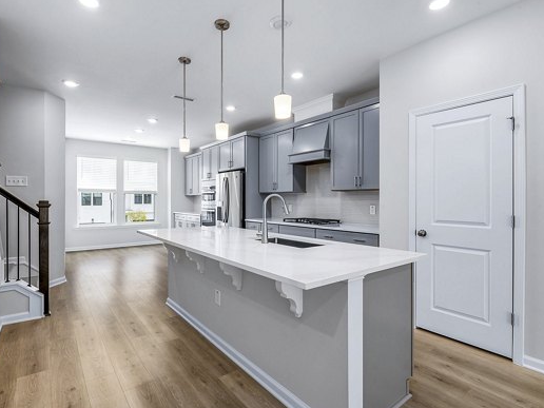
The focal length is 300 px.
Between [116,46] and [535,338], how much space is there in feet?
14.0

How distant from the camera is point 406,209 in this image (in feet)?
9.88

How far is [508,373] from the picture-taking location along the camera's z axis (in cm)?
221

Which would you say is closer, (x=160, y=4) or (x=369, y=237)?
(x=160, y=4)

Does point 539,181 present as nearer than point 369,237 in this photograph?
Yes

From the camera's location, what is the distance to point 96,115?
5.08m

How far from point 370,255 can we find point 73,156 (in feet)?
24.1

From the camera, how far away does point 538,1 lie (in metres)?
2.26

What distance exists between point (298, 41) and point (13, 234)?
423cm

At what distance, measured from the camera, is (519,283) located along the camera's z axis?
235 cm

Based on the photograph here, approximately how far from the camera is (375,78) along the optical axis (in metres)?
3.70

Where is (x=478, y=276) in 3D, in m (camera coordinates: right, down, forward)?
(1.68, 0.60, 2.56)

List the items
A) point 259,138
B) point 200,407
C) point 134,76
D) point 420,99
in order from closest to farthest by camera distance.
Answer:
1. point 200,407
2. point 420,99
3. point 134,76
4. point 259,138

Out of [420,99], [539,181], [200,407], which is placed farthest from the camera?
[420,99]

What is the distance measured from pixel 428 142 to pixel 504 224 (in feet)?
2.96

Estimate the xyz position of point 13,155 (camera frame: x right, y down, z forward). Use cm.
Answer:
(-342, -64, 380)

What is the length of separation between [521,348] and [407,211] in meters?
1.31

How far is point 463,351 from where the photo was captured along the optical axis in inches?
99.5

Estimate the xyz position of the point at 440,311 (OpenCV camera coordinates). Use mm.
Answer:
(1504, 967, 2792)

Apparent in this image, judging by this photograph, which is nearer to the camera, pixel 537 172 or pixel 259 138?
pixel 537 172

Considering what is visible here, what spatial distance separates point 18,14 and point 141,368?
9.67 ft

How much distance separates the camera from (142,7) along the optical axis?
2.32m

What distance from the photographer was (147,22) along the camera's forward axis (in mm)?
2512
